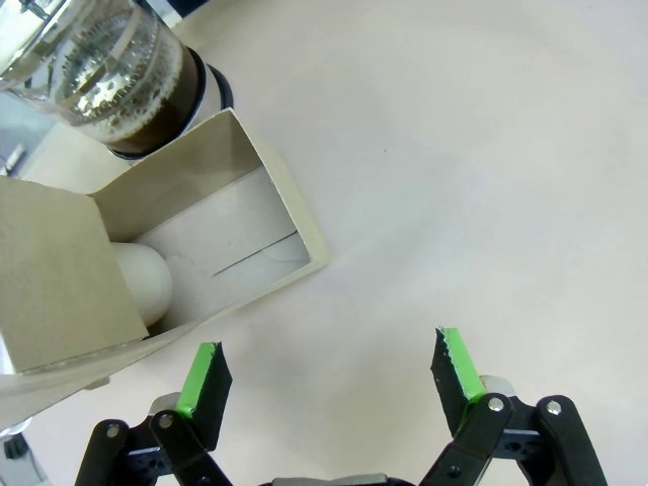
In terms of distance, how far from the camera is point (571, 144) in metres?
0.223

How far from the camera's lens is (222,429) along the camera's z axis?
0.803ft

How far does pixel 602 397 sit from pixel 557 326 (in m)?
0.079

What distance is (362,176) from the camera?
0.244 meters

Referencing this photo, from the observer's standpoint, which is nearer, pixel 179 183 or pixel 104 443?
pixel 104 443

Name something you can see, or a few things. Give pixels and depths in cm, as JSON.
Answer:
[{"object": "drink", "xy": [153, 112], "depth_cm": 19.3}]

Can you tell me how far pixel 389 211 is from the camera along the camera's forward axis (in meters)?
0.240

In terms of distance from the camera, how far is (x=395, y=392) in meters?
0.231

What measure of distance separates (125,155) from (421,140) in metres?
0.209

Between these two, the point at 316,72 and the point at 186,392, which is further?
the point at 316,72

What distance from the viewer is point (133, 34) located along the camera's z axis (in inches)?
5.96

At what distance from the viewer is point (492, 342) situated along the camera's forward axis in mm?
224

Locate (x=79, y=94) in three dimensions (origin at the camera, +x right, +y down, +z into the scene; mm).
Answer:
(-127, -80, 149)

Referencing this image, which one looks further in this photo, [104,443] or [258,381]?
[258,381]

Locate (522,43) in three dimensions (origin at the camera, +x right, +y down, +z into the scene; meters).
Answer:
(0.160, -0.165, 0.232)

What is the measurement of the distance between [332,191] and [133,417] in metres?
0.247

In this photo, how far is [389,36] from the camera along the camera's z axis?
248 mm

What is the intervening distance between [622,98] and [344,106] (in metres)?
0.240
